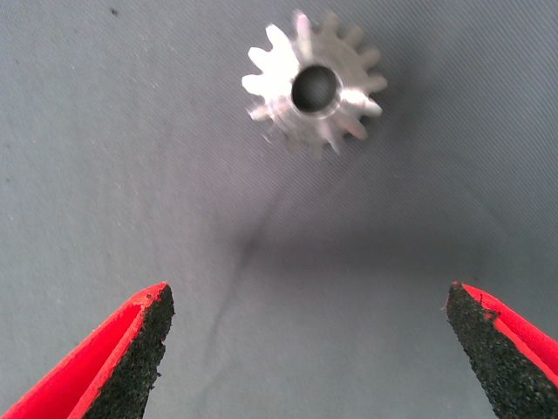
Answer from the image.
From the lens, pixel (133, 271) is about 15.2 cm away.
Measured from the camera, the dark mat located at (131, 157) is 13.3 cm away.
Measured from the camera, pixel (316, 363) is 17.8 cm away.
